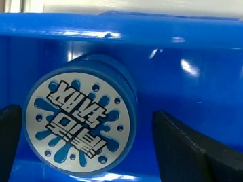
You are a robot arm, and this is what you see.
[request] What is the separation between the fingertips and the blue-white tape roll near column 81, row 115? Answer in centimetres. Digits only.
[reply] 0.7
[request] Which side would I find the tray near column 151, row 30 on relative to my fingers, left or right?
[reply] right
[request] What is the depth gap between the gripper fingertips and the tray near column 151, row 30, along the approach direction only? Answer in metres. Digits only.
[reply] 0.014
